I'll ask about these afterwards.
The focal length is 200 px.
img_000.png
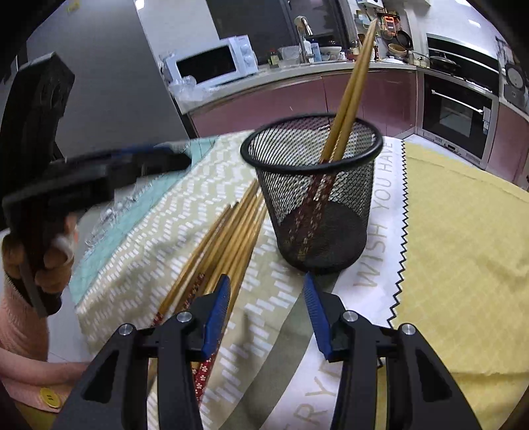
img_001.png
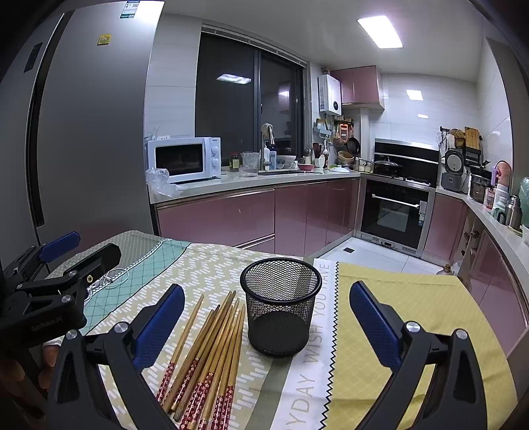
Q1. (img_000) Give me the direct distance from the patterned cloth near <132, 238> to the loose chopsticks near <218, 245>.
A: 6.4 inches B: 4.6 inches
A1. A

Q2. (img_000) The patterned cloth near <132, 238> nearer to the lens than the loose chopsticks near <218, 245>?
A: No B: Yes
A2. A

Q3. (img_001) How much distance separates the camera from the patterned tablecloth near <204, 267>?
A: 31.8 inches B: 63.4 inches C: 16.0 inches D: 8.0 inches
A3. C

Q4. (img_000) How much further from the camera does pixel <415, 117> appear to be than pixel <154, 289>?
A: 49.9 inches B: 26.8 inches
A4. A

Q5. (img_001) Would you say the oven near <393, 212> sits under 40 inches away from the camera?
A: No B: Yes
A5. A

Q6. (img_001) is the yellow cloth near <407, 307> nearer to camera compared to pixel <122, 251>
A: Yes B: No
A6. A

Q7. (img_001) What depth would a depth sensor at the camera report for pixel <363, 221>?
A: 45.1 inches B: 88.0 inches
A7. B

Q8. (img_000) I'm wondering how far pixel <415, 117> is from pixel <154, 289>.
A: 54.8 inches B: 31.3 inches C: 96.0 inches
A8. C

